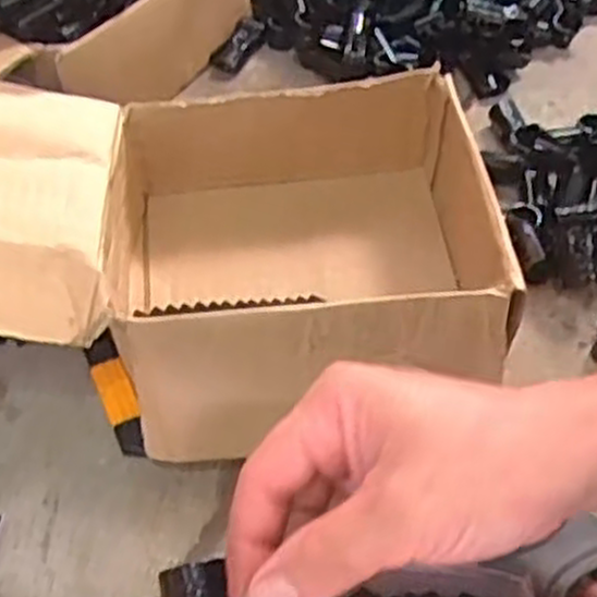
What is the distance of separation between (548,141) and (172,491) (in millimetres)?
511

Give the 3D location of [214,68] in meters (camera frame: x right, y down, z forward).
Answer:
(-0.108, -0.293, 1.110)

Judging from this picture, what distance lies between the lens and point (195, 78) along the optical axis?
1114 millimetres

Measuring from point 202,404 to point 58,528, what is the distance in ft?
0.560

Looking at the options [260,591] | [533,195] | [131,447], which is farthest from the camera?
[533,195]

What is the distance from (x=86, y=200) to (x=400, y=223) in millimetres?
343

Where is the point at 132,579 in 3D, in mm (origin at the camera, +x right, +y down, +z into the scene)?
(-135, 228, 696)

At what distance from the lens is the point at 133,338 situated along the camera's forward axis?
69.2 centimetres

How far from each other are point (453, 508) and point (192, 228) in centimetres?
71.2

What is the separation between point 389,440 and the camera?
11.94 inches

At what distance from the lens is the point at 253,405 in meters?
0.699

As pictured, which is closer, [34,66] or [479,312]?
[479,312]

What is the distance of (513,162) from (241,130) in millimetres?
295

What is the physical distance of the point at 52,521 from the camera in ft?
2.410

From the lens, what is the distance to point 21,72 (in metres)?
0.942

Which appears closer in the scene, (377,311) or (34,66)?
(377,311)

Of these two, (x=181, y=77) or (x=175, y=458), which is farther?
(x=181, y=77)

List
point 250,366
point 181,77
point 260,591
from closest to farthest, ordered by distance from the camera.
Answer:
point 260,591
point 250,366
point 181,77

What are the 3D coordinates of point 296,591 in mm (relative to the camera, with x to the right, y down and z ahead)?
(-1, 103, 304)

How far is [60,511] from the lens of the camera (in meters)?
0.740

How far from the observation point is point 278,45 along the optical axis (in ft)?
3.695

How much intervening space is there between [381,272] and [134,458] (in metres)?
0.305

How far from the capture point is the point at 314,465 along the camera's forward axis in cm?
32.2
